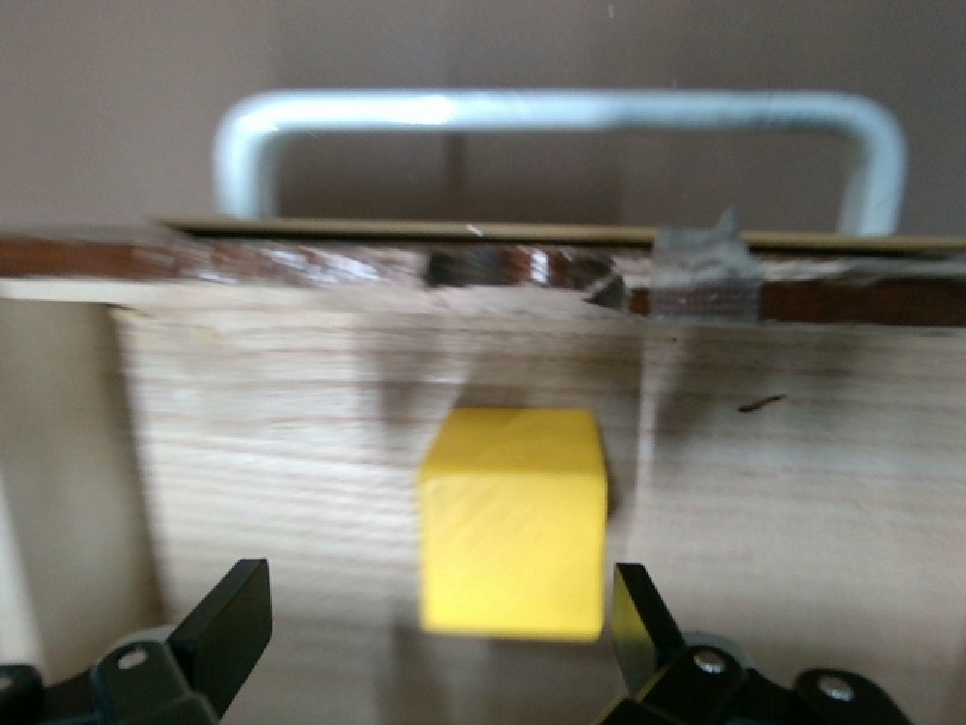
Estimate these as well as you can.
**how far is the yellow block off the gripper centerline, left or right? Use a full sentence.**
Relative to the jaws, the side-to-side position of the yellow block is 17 millimetres right.

**Right or left: which way to slide the gripper toward the white bar handle? Use a full sentence.**
Relative to my fingers, the white bar handle is on my left.

**The yellow block relative to the end effector axis, up/down, as seen from the wrist camera? Use a full sentence.**
In the eye-in-hand camera, the up/down gap between the gripper's aim and the yellow block is 32 millimetres up.

